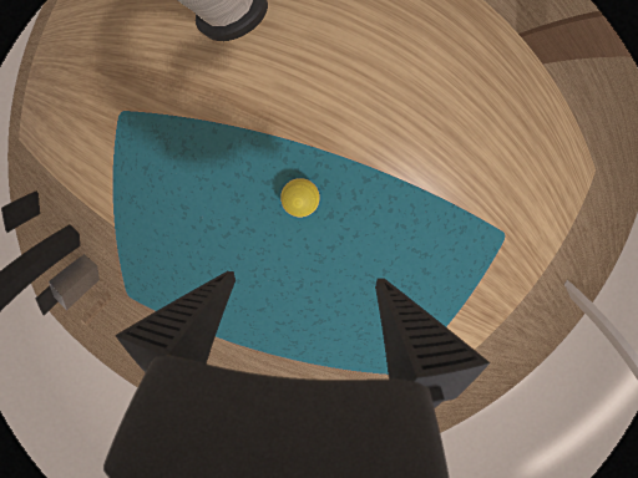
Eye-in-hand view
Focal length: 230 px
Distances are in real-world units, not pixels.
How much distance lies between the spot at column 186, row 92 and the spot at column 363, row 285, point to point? 14.2in
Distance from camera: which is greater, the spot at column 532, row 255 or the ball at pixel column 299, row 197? the spot at column 532, row 255
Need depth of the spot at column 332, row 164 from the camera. 9.8in
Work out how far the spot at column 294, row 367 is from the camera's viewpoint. 64.0in
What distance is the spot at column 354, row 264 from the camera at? 12.0in
